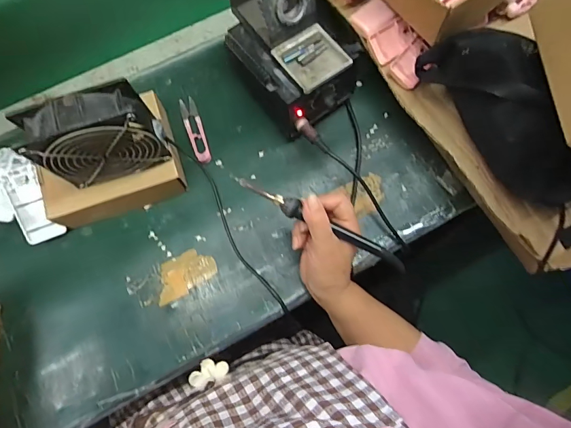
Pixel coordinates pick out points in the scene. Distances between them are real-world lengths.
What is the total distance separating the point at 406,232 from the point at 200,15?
1.653ft

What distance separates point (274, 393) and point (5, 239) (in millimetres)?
409

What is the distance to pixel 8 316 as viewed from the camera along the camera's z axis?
0.478 metres

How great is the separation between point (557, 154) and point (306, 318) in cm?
42.7

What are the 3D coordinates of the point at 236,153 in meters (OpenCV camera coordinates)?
(-0.069, -0.085, 0.543)

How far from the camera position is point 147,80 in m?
0.561

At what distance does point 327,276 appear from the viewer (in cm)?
42.1

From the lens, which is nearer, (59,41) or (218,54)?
(218,54)

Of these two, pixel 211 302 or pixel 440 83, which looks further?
pixel 440 83

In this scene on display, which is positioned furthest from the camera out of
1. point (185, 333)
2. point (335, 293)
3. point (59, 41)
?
point (59, 41)

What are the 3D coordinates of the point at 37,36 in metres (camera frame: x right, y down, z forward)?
(-0.417, -0.298, 0.650)

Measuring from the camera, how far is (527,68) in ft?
1.442

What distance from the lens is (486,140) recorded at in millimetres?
507

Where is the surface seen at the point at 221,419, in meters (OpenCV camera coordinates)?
(-0.053, 0.170, 0.320)

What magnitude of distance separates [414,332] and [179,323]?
0.937 feet

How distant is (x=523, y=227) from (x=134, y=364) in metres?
0.521

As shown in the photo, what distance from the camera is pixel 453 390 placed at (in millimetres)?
297

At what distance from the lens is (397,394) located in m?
0.308

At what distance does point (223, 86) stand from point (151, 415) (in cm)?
45.9

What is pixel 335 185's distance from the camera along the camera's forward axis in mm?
526

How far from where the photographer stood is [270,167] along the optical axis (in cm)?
53.2

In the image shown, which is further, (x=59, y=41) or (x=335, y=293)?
(x=59, y=41)

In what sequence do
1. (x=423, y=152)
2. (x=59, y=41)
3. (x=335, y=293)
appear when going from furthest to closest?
(x=59, y=41)
(x=423, y=152)
(x=335, y=293)
